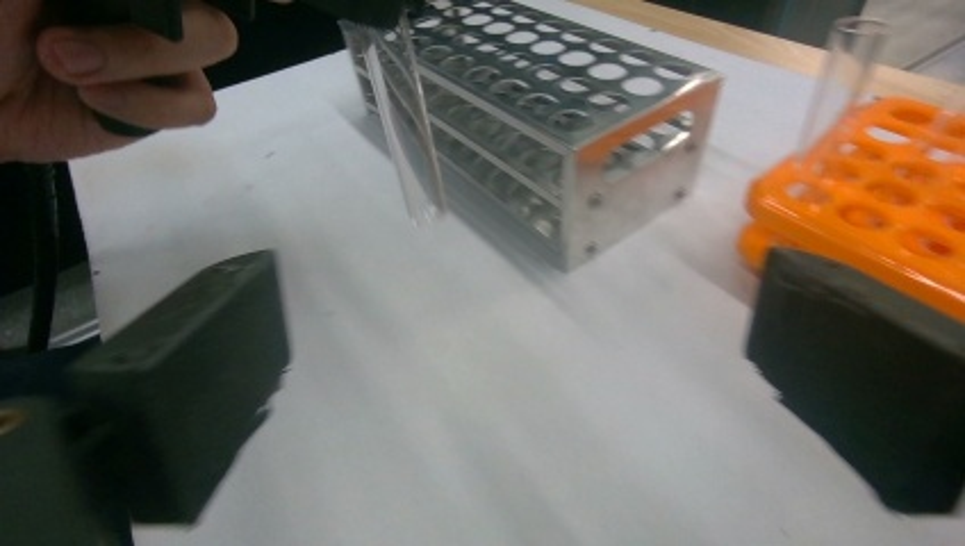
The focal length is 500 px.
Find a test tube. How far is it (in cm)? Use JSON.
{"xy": [859, 32], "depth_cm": 16.8}
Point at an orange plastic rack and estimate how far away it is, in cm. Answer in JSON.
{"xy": [859, 203], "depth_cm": 20.2}
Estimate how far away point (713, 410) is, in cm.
19.8
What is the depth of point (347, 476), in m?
0.19
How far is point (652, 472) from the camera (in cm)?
18.4
